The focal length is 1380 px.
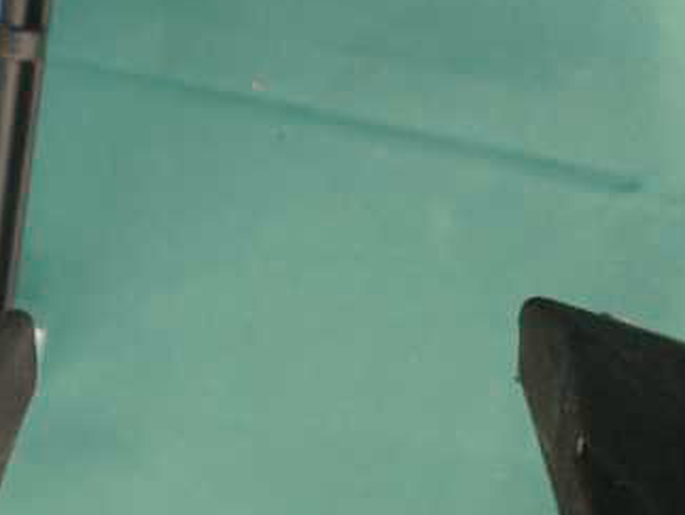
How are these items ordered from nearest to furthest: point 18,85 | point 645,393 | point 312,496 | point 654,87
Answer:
point 645,393
point 18,85
point 654,87
point 312,496

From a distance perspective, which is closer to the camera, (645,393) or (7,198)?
(645,393)

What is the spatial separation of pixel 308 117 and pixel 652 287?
0.10 metres

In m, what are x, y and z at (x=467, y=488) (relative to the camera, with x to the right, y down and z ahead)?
(0.034, 0.064, 0.380)

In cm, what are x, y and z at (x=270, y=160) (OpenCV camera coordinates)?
(-1.9, -2.5, 35.9)

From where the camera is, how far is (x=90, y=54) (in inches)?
13.95

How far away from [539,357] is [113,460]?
0.817 ft

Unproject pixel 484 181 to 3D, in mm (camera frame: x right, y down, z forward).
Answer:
(37, -20, 359)

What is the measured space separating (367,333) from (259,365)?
3.1 cm

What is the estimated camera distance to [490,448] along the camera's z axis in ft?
1.24

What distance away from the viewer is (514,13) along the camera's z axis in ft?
1.14

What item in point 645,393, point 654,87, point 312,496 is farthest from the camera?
point 312,496

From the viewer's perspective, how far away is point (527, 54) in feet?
1.15

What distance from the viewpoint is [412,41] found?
0.35 meters

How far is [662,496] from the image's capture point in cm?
11.8

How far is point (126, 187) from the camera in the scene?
36.3 centimetres

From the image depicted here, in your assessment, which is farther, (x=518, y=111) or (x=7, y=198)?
(x=518, y=111)

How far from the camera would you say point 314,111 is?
0.36 metres

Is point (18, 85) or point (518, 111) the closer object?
point (18, 85)

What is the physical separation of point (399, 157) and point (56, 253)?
0.313ft

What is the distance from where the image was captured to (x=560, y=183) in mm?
358

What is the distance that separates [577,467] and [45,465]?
0.27m

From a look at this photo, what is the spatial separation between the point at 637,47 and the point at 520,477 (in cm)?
11.9
